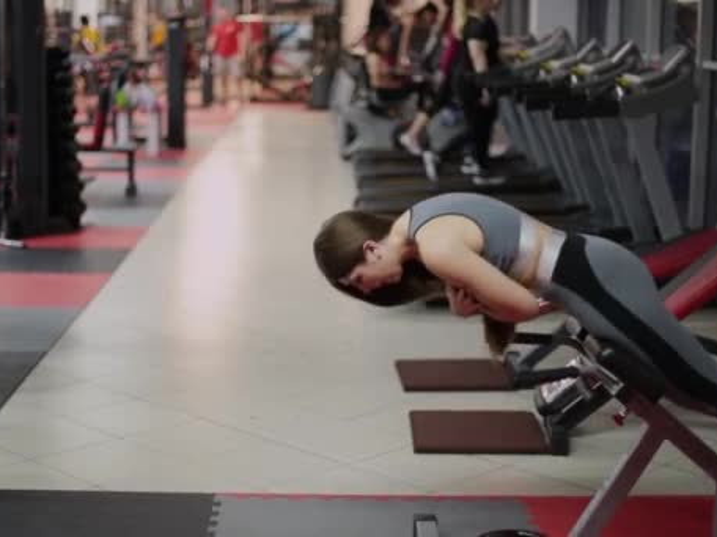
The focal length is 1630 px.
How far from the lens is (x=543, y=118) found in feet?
33.7

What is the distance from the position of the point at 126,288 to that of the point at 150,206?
320cm

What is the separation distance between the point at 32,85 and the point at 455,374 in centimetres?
427

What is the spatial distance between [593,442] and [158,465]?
1473 mm

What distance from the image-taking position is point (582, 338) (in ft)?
13.0

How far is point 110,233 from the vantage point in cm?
1026

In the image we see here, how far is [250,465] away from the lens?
17.1 feet

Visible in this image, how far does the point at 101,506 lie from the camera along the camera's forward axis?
475cm

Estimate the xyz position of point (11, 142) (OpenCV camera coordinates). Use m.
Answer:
(-2.05, -0.75, 9.61)

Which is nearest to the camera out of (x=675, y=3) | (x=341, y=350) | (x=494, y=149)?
(x=341, y=350)

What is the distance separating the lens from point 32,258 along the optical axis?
9212 millimetres

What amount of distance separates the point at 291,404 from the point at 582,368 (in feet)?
7.14

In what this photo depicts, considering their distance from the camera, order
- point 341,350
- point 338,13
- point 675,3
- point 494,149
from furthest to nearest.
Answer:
point 338,13, point 494,149, point 675,3, point 341,350

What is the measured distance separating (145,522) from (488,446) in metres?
1.30

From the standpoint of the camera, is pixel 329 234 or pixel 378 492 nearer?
pixel 329 234

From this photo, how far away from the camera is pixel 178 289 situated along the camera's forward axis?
836 cm

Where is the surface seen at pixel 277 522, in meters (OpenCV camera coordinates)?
(-0.23, 0.72, 4.61)

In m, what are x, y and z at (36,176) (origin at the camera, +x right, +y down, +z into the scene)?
(-1.93, -0.55, 9.80)

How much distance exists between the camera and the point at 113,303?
7962 mm

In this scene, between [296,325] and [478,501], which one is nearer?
[478,501]

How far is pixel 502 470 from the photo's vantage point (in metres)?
5.18

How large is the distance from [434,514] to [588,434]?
1.17m

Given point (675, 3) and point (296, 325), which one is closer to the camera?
point (296, 325)
